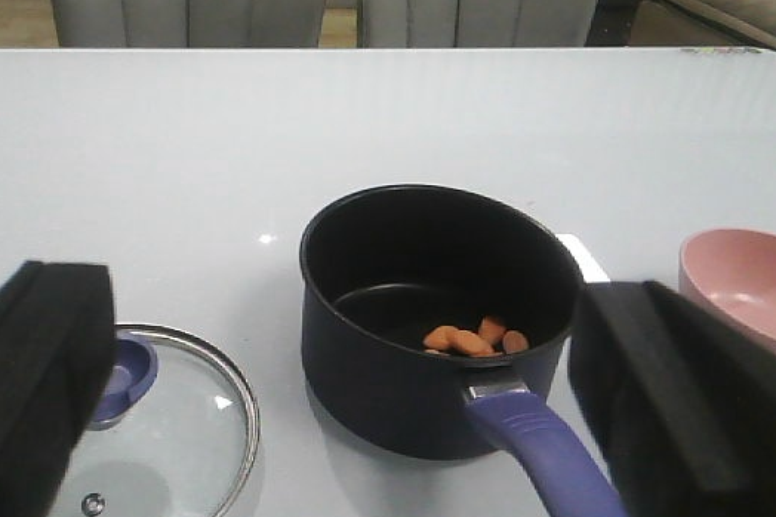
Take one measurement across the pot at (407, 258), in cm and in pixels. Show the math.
Real size ~ 14.4 cm
Edges: (320, 399), (560, 350)
Size in the image = sqrt((560 - 320)**2 + (399 - 350)**2) = 245 px
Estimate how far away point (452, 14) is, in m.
1.459
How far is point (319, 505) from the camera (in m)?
0.387
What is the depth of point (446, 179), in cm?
69.1
